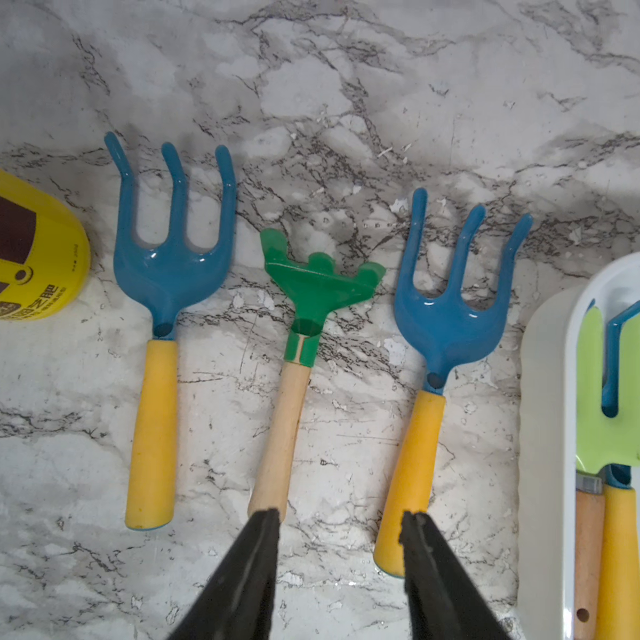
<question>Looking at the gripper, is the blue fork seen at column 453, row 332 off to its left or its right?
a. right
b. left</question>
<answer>a. right</answer>
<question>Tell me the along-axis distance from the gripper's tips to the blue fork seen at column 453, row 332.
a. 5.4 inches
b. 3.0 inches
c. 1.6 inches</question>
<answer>a. 5.4 inches</answer>
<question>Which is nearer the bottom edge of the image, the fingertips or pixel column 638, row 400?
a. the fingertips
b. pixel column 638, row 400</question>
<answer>a. the fingertips</answer>
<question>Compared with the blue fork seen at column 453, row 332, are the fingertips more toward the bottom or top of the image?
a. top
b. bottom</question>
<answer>b. bottom</answer>
